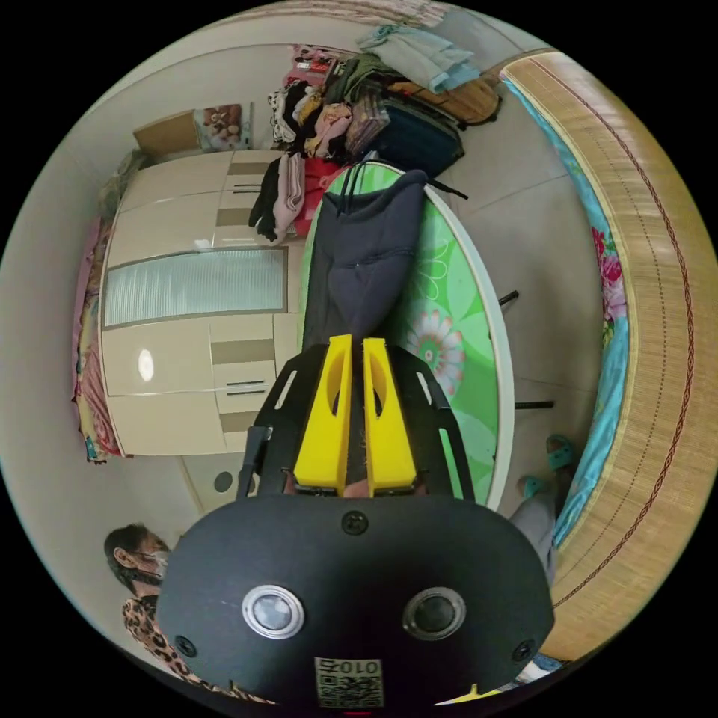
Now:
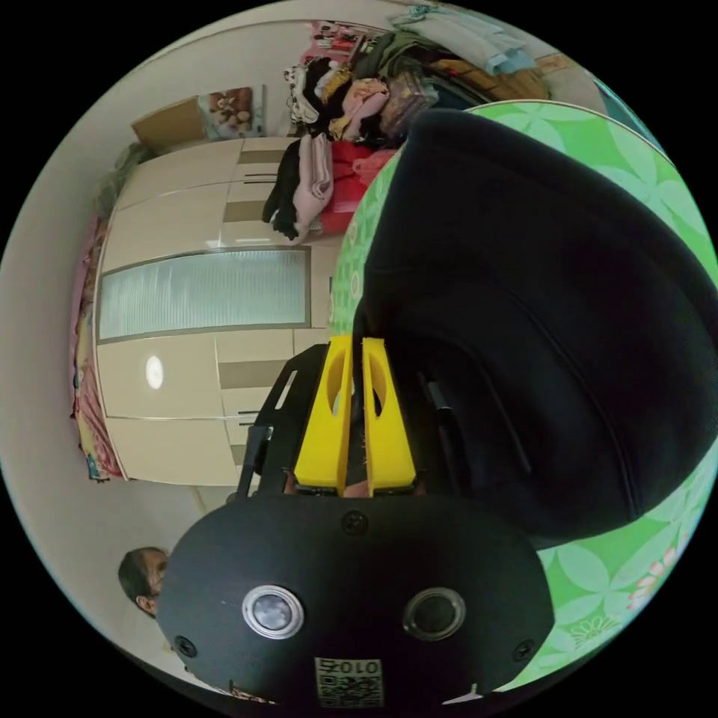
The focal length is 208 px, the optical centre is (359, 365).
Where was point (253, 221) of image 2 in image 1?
[240, 225]
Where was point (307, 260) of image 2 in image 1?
[285, 258]
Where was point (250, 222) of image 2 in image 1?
[238, 226]
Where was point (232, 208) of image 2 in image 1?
[223, 214]
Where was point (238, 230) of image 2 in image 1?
[228, 232]
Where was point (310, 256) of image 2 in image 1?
[287, 255]
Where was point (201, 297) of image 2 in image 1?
[196, 288]
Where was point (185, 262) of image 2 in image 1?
[183, 259]
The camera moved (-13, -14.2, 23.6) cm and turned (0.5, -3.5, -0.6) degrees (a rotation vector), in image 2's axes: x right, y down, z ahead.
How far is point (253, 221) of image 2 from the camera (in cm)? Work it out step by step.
Match in image 1: (240, 225)
Lens distortion: too large to triangulate
Estimated depth ≈ 106.7 cm
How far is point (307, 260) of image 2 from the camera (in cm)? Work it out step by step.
Match in image 1: (285, 258)
Lens distortion: too large to triangulate
Estimated depth ≈ 122.0 cm
